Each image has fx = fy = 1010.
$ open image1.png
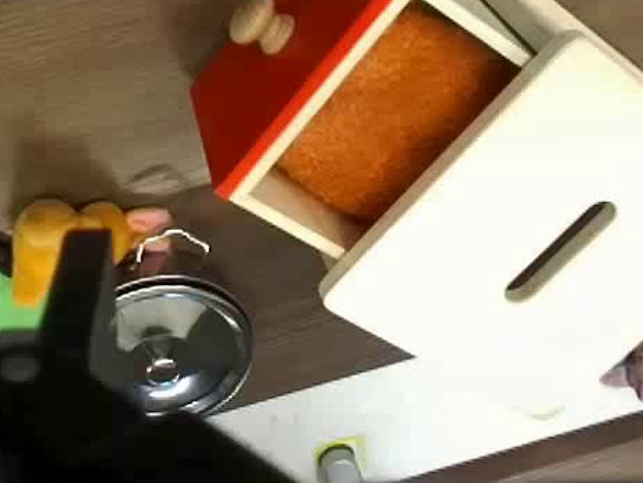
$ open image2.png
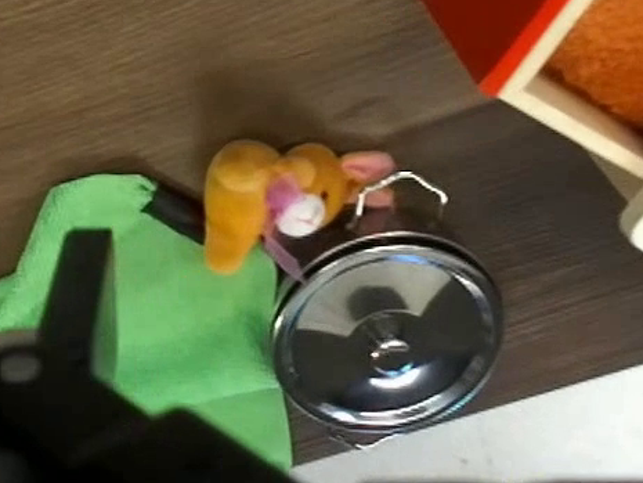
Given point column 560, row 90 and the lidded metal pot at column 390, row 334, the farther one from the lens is the lidded metal pot at column 390, row 334.
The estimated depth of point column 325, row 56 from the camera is 39 cm.
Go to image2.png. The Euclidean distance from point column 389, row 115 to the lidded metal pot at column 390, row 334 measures 9 cm.
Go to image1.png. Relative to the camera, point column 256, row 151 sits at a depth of 38 cm.
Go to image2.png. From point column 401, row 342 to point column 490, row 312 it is 4 cm.
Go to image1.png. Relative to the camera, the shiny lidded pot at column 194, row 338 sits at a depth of 51 cm.
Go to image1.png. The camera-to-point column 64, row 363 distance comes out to 11 cm.
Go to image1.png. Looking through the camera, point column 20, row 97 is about 45 cm away.
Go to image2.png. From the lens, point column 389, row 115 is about 41 cm away.
